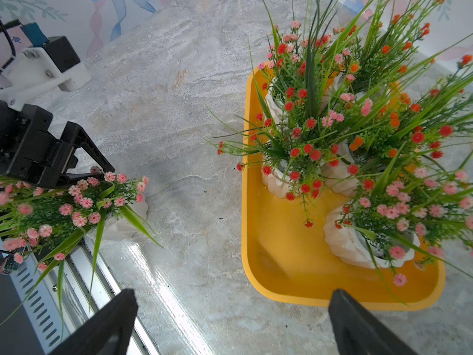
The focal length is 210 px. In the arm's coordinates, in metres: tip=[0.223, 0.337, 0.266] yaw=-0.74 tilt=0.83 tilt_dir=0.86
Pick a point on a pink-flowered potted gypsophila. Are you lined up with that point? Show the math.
Pink-flowered potted gypsophila: pixel (41, 220)
Where the gripper would land if lowered straight down: (241, 277)
Gap right in the picture ~ -0.194 m
Gap up in the picture ~ 0.052 m
Picture right, in the arm's axes = (cos(yaw), sin(yaw)) = (cos(-0.74), sin(-0.74)) = (0.738, -0.674)
Picture up, in the arm's axes = (-sin(yaw), cos(yaw)) = (0.674, 0.738)
Move = gap right * picture right + gap up * picture up = -0.194 * (0.738, -0.674) + 0.052 * (0.674, 0.738) = (-0.108, 0.169) m
New position = tip + move = (0.223, 0.337) + (-0.108, 0.169) = (0.115, 0.506) m
Length of the move = sqrt((-0.108)**2 + 0.169**2) = 0.201 m
Lined up (within 0.02 m)? 0.201 >= 0.02, so no
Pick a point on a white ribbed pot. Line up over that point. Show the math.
White ribbed pot: pixel (344, 240)
Where the gripper would land if lowered straight down: (241, 277)
Gap right in the picture ~ 0.143 m
Gap up in the picture ~ 0.047 m
Picture right, in the arm's axes = (cos(yaw), sin(yaw)) = (cos(-0.74), sin(-0.74)) = (0.738, -0.674)
Picture up, in the arm's axes = (-sin(yaw), cos(yaw)) = (0.674, 0.738)
Move = gap right * picture right + gap up * picture up = 0.143 * (0.738, -0.674) + 0.047 * (0.674, 0.738) = (0.137, -0.062) m
New position = tip + move = (0.223, 0.337) + (0.137, -0.062) = (0.360, 0.275) m
Length of the move = sqrt(0.137**2 + (-0.062)**2) = 0.150 m
Lined up before moving (within 0.02 m)? 0.150 >= 0.02, so no
